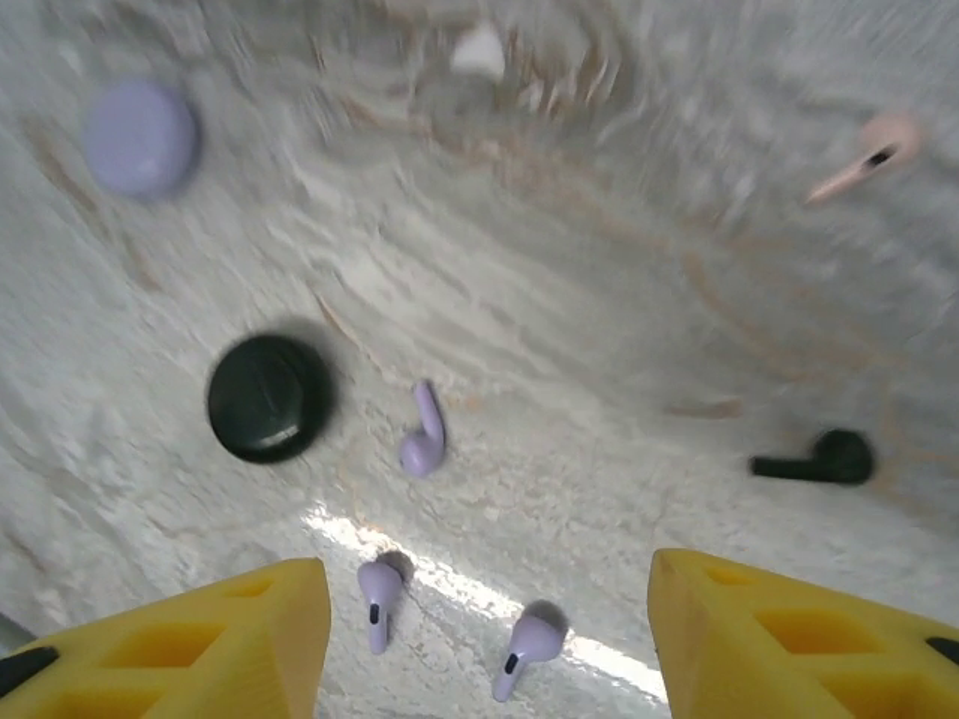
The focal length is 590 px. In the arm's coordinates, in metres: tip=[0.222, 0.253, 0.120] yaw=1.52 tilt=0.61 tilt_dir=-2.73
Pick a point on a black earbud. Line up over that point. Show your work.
Black earbud: at (844, 460)
Spot straight below the gripper: (583, 495)
Gap right in the image ≈ 0.076 m
Gap up in the image ≈ 0.011 m
Image right, in the arm's axes = (cos(yaw), sin(yaw)) = (cos(1.52), sin(1.52)) = (0.051, 0.999)
Image up, in the arm's axes = (-sin(yaw), cos(yaw)) = (-0.999, 0.051)
Move = gap right × image right + gap up × image up = 0.076 × (0.051, 0.999) + 0.011 × (-0.999, 0.051) = (-0.007, 0.076) m
Goal = tip + move = (0.222, 0.253) + (-0.007, 0.076) = (0.215, 0.329) m
Length of the move = √((-0.007)² + 0.076²) = 0.076 m
Lined up already (within 0.02 m)? 0.076 ≥ 0.02, so no
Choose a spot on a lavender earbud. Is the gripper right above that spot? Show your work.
Lavender earbud: at (424, 448)
Spot straight below the gripper: (583, 495)
Gap right in the image ≈ -0.054 m
Gap up in the image ≈ 0.015 m
Image right, in the arm's axes = (cos(yaw), sin(yaw)) = (cos(1.52), sin(1.52)) = (0.051, 0.999)
Image up, in the arm's axes = (-sin(yaw), cos(yaw)) = (-0.999, 0.051)
Move = gap right × image right + gap up × image up = -0.054 × (0.051, 0.999) + 0.015 × (-0.999, 0.051) = (-0.018, -0.053) m
Goal = tip + move = (0.222, 0.253) + (-0.018, -0.053) = (0.204, 0.200) m
Length of the move = √((-0.018)² + (-0.053)²) = 0.056 m
Lined up (within 0.02 m)? 0.056 ≥ 0.02, so no
